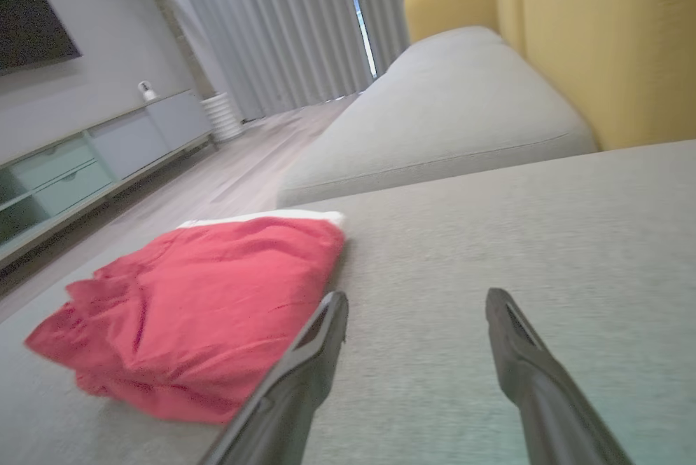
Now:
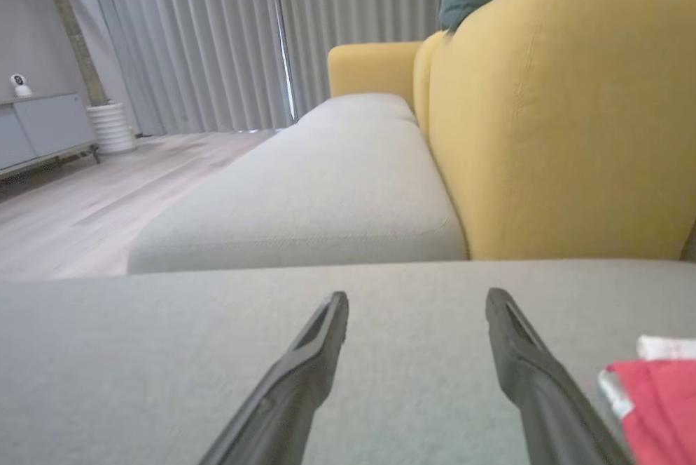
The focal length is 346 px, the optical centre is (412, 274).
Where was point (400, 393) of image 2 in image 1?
[600, 242]
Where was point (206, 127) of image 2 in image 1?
[298, 103]
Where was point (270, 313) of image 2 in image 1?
[436, 203]
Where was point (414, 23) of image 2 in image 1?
out of view
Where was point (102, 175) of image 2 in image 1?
[222, 160]
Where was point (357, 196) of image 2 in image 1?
[474, 114]
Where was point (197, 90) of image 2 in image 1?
[285, 68]
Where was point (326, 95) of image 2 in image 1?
[405, 44]
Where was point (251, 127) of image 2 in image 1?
[337, 95]
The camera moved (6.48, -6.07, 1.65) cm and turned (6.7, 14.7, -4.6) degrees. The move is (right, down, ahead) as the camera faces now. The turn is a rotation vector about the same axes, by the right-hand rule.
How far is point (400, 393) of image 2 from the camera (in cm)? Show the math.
Same point in image 1: (600, 242)
Lens distortion: small
Without the rotation = (600, 242) rotated by (-6.7, -14.7, 4.6) degrees = (497, 294)
Parallax in y = 294 - 393 = -99 px
Pixels from centre = 294 - 274 = 20 px
Depth = (focal length * move down - pixels from centre * move ahead) / parallax = (346 * (-6.07) - 20 * 1.65) / (-99) = (-2100.22 - 33) / (-99) = -2133.22 / (-99) = 21.5 cm
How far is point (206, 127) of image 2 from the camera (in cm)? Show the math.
Same point in image 1: (298, 103)
Lens distortion: small
Without the rotation = (298, 103) rotated by (-6.7, -14.7, 4.6) degrees = (212, 121)
Parallax in x = 212 - 206 = 6 px, too small to triangulate
Depth: about 336.4 cm
